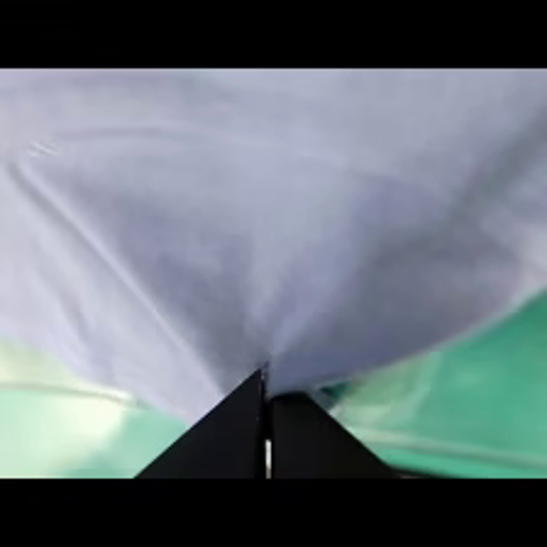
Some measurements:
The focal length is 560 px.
Depth estimate for the surface at [282, 406], please. -> I'd say 14.2 cm.
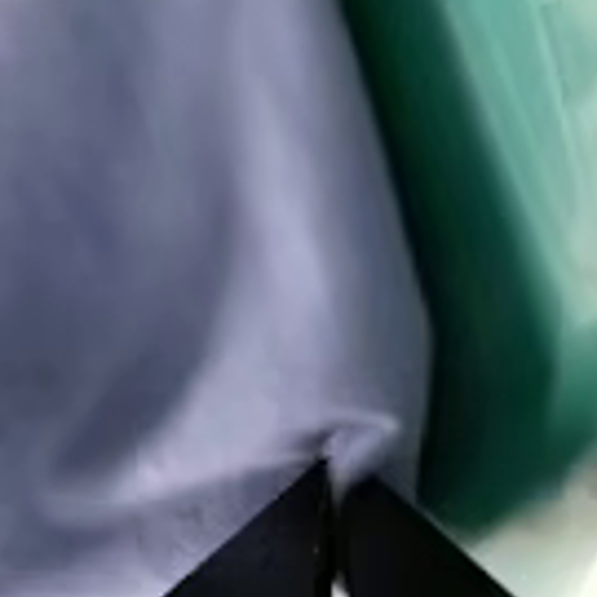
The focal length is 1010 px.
Depth estimate for the surface at [563, 90], please. -> I'd say 11.4 cm.
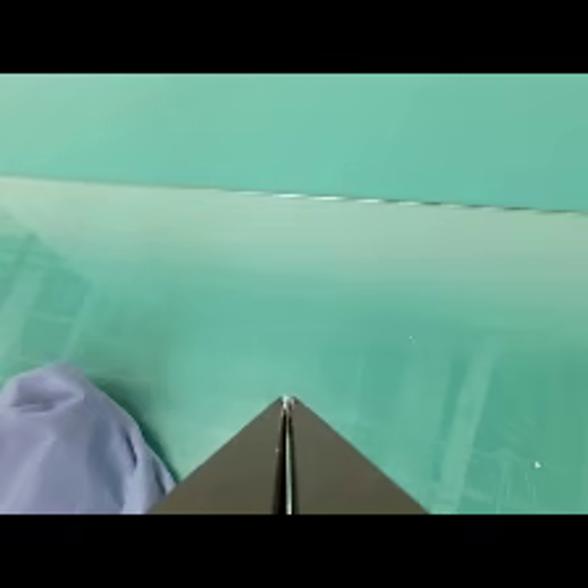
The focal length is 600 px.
Depth estimate for the surface at [248, 497], please. -> I'd say 10.9 cm.
